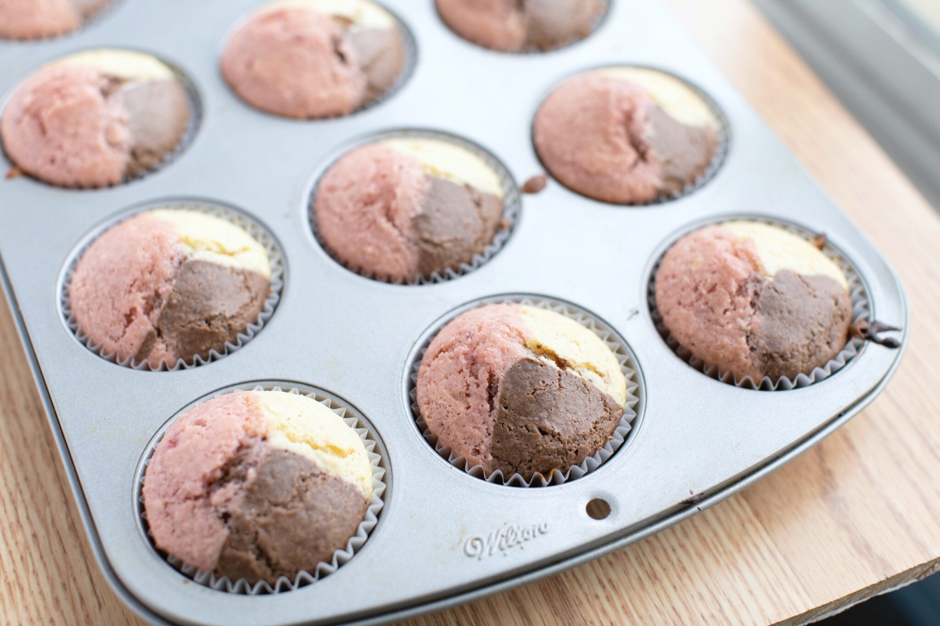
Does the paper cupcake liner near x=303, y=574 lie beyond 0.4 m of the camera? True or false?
false
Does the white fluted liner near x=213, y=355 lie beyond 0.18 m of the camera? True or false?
true
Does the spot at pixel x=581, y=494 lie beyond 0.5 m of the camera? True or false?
false
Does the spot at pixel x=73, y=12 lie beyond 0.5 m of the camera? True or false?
false
